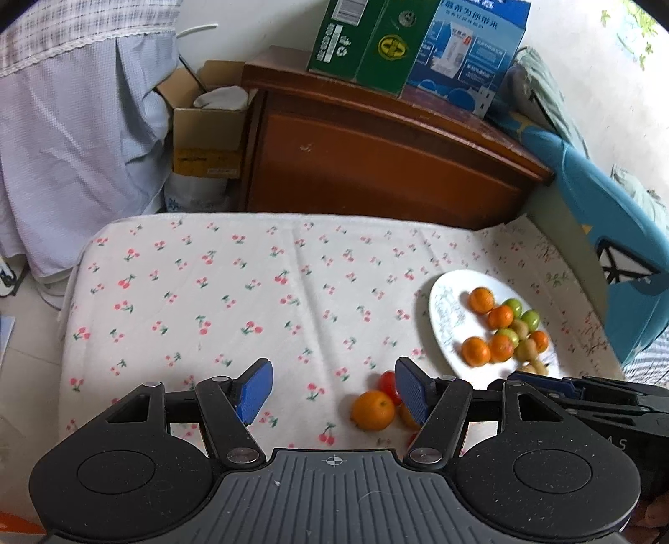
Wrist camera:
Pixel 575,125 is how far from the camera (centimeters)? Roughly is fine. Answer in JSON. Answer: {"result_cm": 42}
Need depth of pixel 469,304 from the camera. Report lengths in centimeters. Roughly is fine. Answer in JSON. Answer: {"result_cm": 36}
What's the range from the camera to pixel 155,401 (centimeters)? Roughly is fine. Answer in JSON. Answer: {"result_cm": 8}
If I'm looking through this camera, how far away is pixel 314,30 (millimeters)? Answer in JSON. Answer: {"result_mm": 550}
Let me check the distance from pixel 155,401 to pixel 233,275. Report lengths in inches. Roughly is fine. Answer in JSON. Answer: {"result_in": 9}
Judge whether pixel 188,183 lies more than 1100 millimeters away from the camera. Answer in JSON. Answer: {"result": false}
